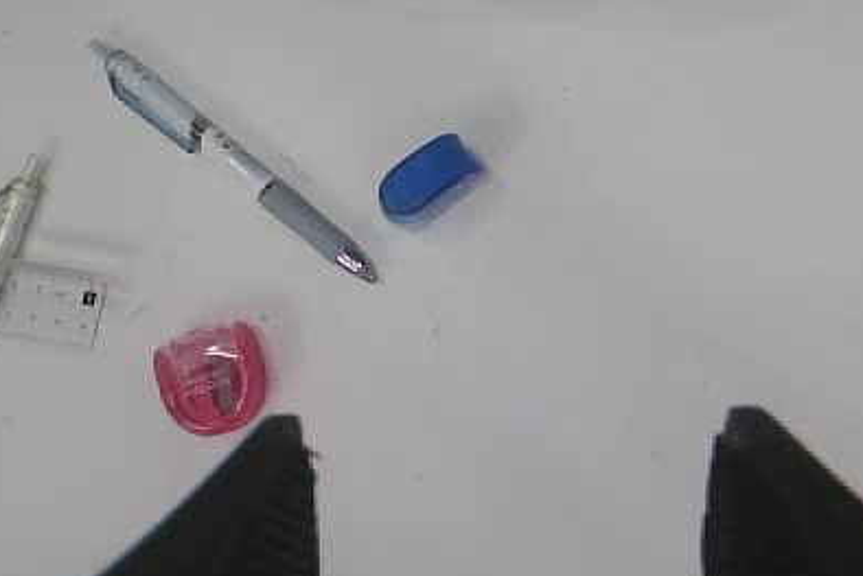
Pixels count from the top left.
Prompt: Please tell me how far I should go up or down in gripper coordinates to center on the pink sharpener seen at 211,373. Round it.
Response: The gripper should go 6 inches down.

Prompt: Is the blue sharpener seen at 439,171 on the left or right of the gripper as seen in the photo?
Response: Looks like left.

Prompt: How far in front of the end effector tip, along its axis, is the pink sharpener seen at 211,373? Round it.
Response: Looks like 10 inches.

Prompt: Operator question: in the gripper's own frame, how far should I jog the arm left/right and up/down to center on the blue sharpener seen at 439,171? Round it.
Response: Go 1 inch left and 3 inches down.

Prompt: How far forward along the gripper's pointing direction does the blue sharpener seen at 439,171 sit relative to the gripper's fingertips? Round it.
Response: About 10 inches, forward only.

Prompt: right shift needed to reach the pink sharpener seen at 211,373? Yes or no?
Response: no

